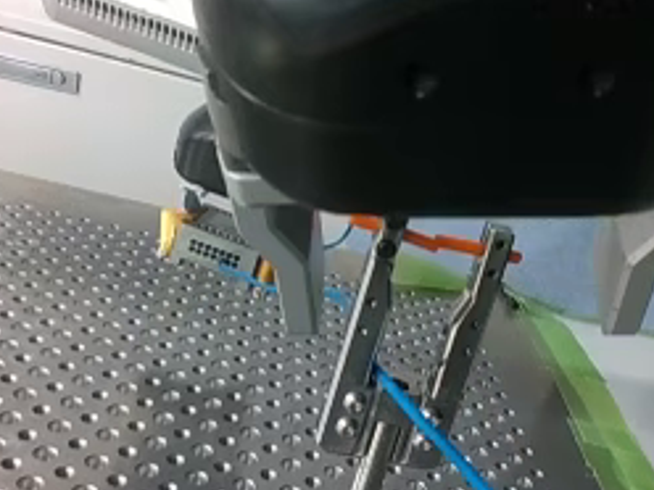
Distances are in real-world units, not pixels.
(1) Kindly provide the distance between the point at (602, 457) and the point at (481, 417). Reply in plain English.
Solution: Close to 7.2 cm.
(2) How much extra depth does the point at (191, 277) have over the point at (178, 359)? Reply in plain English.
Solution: Just about 10.1 cm.
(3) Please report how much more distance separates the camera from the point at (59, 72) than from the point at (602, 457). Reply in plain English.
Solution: About 62.4 cm further away.
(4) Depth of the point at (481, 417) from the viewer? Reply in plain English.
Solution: 44.8 cm.
